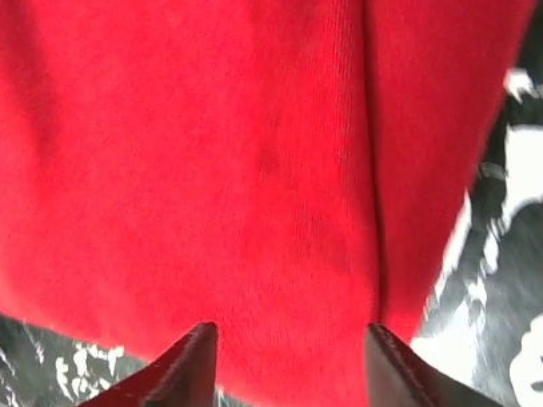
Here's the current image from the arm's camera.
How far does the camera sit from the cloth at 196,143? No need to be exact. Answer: 15 cm.
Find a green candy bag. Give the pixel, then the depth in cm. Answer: Can't see any green candy bag.
